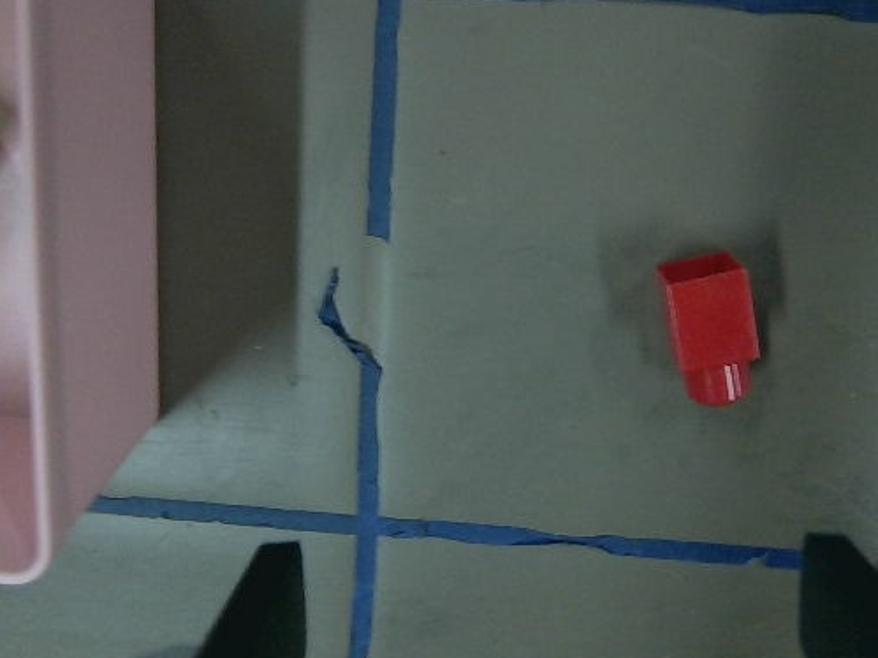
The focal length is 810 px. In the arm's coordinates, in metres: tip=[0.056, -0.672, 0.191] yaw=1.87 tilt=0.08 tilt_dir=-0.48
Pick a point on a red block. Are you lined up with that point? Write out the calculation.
Red block: pixel (713, 328)
Where the gripper would land: (542, 331)
Error right in the picture ≈ 0.066 m
Error up in the picture ≈ 0.009 m
Picture right, in the arm's axes = (cos(yaw), sin(yaw)) = (cos(1.87), sin(1.87)) = (-0.295, 0.956)
Picture up, in the arm's axes = (-sin(yaw), cos(yaw)) = (-0.956, -0.295)
Move = error right × picture right + error up × picture up = 0.066 × (-0.295, 0.956) + 0.009 × (-0.956, -0.295) = (-0.028, 0.060) m
New position = tip + move = (0.056, -0.672) + (-0.028, 0.060) = (0.028, -0.612) m
Length of the move = √((-0.028)² + 0.060²) = 0.066 m
Lined up (within 0.02 m)? 0.066 ≥ 0.02, so no
